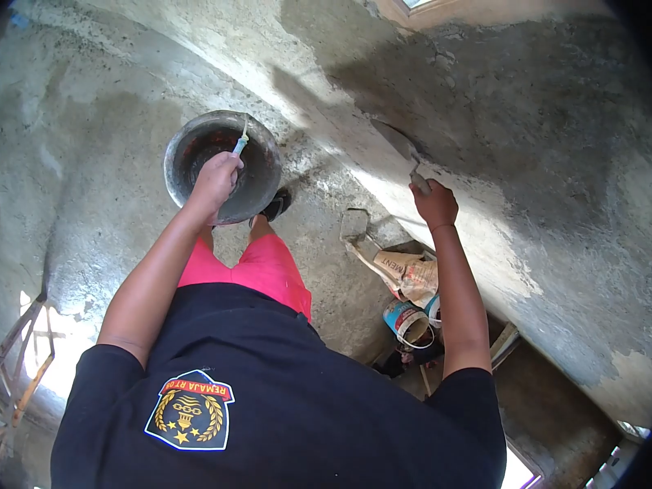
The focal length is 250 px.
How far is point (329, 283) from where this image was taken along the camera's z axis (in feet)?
5.259

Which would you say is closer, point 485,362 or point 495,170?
point 485,362

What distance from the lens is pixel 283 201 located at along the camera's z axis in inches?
49.04

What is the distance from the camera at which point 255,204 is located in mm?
614

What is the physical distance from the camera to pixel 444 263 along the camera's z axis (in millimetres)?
434

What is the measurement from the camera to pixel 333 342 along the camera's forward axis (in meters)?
1.808

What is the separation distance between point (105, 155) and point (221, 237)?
2.481 ft

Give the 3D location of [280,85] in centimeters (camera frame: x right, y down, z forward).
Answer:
(-14.0, -53.2, 70.4)

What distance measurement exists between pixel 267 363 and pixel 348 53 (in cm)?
51.2

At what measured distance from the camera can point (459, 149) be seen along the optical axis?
42.8 cm

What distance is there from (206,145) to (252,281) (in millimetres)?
421

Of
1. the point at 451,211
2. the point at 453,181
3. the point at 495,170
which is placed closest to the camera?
the point at 495,170

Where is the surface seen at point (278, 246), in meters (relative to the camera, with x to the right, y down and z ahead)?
(-0.152, 0.006, 0.801)

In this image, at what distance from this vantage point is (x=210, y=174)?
1.129 feet

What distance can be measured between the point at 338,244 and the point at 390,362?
126.5 cm

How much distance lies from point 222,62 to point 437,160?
879 mm

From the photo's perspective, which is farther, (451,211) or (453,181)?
(453,181)

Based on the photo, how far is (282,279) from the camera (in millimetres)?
608

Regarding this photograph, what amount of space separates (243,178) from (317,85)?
1.212ft

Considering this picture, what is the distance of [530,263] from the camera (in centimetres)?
55.5

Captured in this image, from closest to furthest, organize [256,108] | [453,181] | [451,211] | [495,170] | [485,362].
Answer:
[485,362] → [495,170] → [451,211] → [453,181] → [256,108]

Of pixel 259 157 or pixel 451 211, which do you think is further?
pixel 259 157

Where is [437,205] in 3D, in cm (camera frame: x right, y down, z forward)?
(23.5, -8.1, 48.6)
